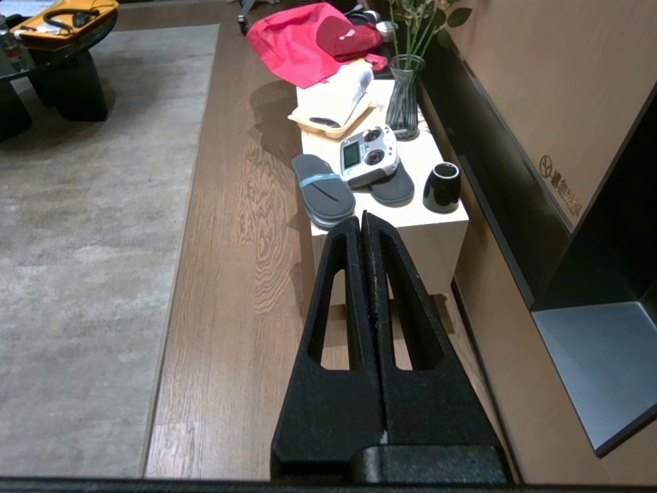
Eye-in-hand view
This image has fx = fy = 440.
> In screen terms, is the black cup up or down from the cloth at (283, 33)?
down
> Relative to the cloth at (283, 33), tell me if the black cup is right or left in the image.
right
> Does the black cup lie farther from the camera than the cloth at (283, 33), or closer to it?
closer
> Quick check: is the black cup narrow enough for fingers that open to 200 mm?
yes
